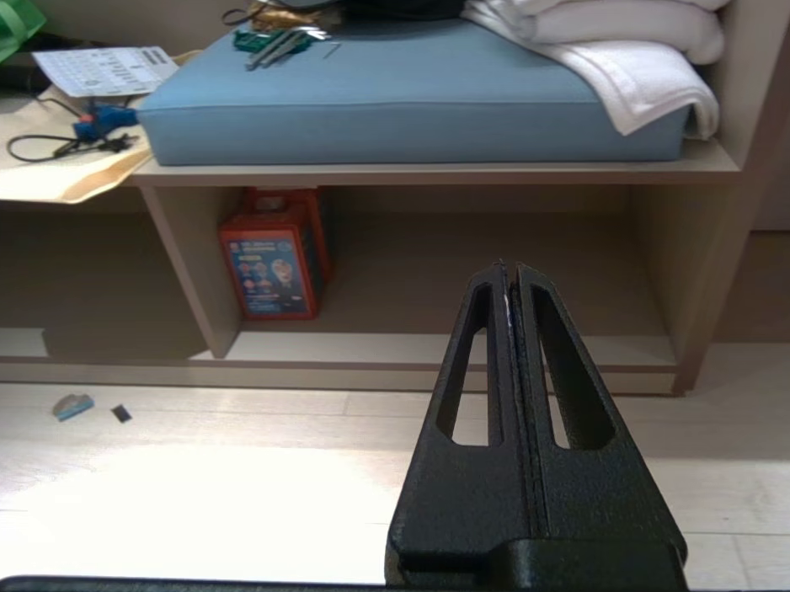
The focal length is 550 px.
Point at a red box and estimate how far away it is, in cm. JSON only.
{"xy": [269, 246], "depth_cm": 92.6}
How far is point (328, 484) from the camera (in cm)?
84.3
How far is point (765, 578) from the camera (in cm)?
71.9
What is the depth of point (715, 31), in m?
0.742
